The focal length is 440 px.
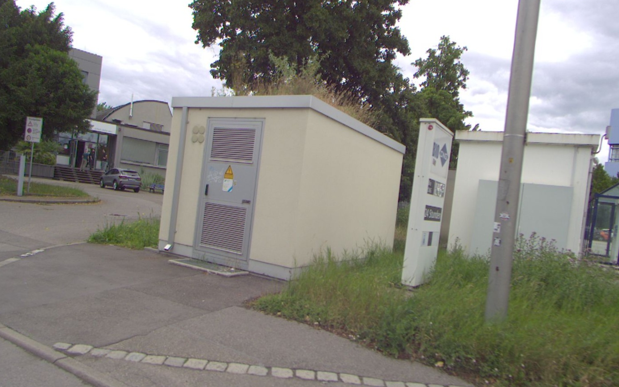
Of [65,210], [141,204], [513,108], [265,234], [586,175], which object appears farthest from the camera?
[141,204]

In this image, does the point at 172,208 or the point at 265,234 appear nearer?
the point at 265,234

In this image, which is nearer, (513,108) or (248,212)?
(513,108)

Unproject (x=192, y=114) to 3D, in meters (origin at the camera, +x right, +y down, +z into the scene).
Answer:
(-2.14, -1.38, 8.07)

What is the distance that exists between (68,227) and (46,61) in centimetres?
1135

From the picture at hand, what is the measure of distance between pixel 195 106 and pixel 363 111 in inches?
133

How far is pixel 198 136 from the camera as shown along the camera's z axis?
8.03 metres

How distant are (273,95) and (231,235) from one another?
248cm

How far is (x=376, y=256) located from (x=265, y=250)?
189cm

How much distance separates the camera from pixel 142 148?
1631 inches

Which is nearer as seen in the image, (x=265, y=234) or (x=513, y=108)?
(x=513, y=108)

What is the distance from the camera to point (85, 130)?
2137 centimetres

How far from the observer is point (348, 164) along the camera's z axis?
8312 mm

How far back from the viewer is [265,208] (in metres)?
7.20

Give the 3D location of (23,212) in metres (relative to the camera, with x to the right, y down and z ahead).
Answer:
(-8.90, 0.58, 13.59)

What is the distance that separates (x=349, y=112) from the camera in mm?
8383

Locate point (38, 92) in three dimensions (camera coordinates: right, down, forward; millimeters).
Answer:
(-11286, -4033, 18311)

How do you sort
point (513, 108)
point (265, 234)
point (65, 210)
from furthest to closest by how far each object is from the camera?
point (65, 210), point (265, 234), point (513, 108)

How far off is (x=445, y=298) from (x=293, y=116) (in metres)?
3.64

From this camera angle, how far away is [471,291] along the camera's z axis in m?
5.49

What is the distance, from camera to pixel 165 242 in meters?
8.26

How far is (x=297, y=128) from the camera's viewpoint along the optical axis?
6958 millimetres

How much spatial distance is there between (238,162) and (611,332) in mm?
5531
